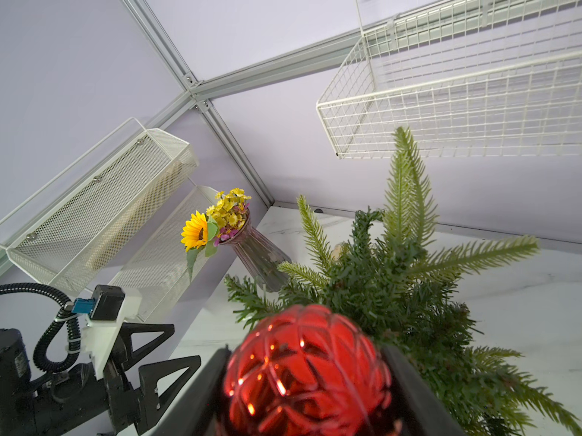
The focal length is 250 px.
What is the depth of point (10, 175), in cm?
43.4
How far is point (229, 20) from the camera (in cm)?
46.9
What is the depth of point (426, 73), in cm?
36.8
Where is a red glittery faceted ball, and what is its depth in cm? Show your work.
Location: (282, 394)
Endpoints: (225, 375), (390, 375)
Span in the image = 390 - 225 = 165 px
True span: about 4.7 cm
Distance = focal length * true span / span in the image = 250 * 4.7 / 165 = 7.1 cm
